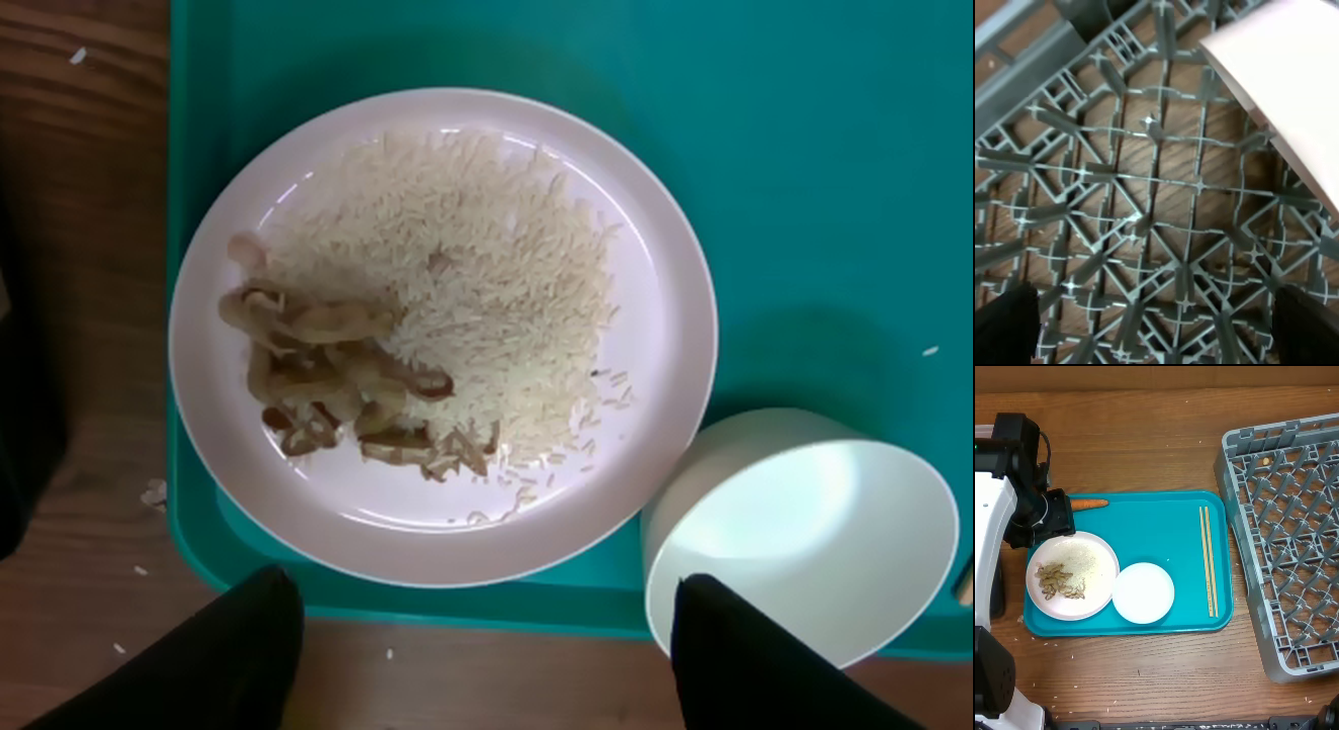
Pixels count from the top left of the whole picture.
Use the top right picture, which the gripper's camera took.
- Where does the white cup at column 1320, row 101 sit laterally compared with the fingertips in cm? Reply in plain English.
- I'd say 6.2 centimetres right.
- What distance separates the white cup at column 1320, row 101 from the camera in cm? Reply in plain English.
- Close to 12.3 centimetres.
